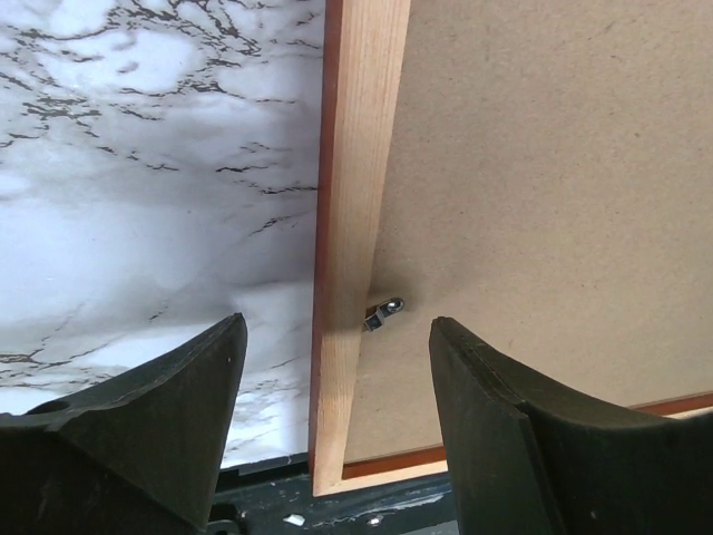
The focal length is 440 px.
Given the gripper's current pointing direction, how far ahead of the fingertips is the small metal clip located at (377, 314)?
About 0.7 centimeters, forward only.
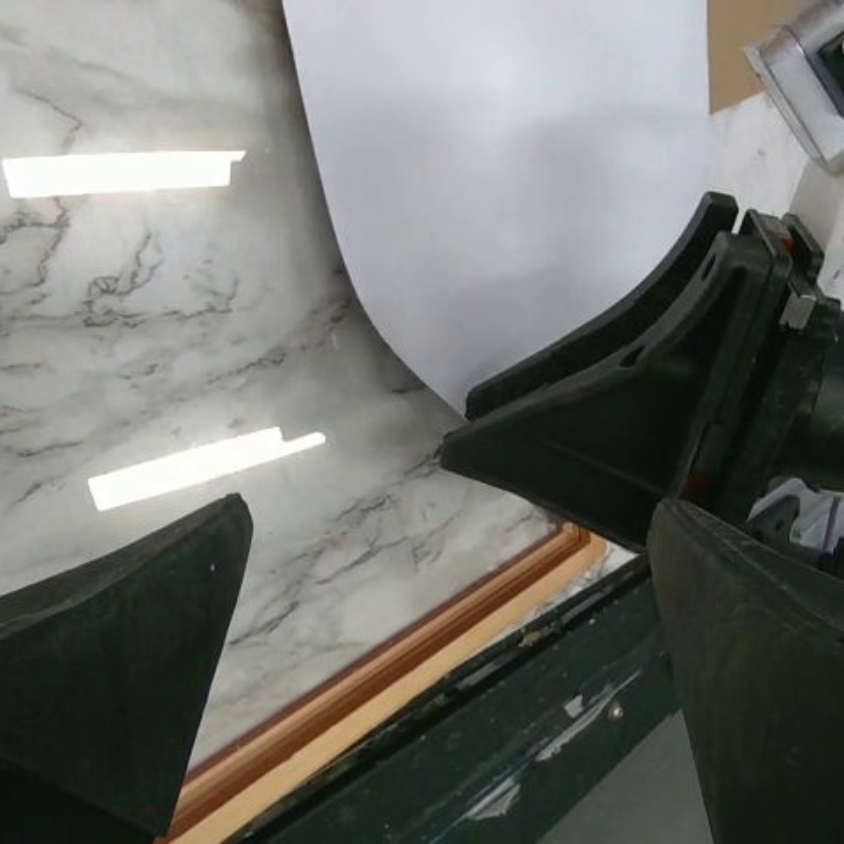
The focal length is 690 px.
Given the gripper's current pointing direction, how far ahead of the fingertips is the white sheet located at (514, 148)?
About 22.8 centimeters, forward only.
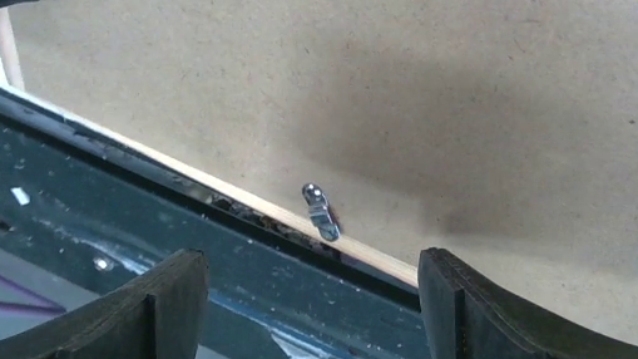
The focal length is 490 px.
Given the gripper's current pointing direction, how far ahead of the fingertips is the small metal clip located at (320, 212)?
About 2.5 centimeters, forward only.
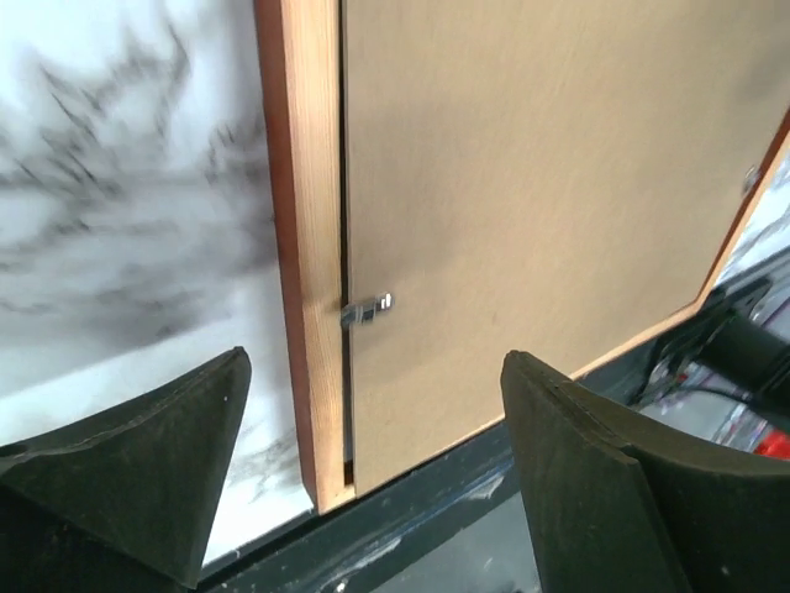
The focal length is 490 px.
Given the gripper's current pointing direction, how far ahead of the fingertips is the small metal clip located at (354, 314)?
About 2.2 centimeters, forward only.
